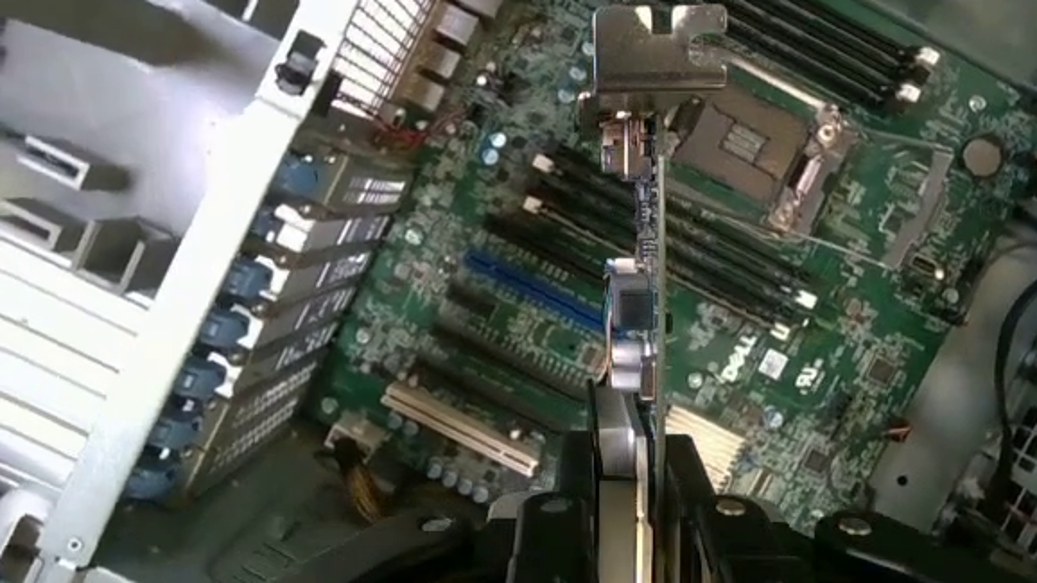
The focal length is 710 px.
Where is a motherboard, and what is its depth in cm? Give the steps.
Position in the image: (847, 185)
Edge pixels: (406, 124), (926, 369)
Size in pixels = sqrt((926 - 406)^2 + (369 - 124)^2) = 575 px
Real size: about 29.4 cm
Distance from the camera = focal length * real size / size in pixels = 710 * 29.4 / 575 = 36.3 cm
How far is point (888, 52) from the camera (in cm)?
35.3
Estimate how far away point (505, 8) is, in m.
0.354
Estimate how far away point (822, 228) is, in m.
0.362
